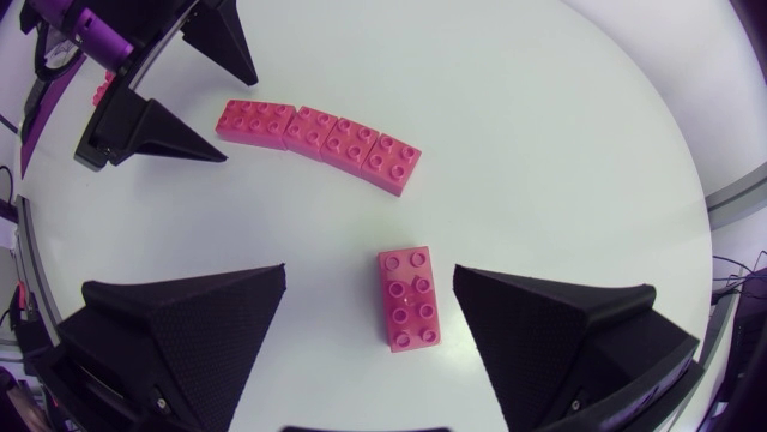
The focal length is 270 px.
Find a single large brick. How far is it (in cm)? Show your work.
Pixel: (414, 298)
Edges: (382, 303), (436, 295)
Span in the image = √((436 - 382)² + (303 - 295)²) = 55 px
True span ≈ 3.2 cm
Depth = focal length · true span / span in the image = 270 · 3.2 / 55 = 15.7 cm
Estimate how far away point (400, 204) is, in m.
0.192
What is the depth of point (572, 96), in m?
0.233
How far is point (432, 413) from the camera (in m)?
0.147
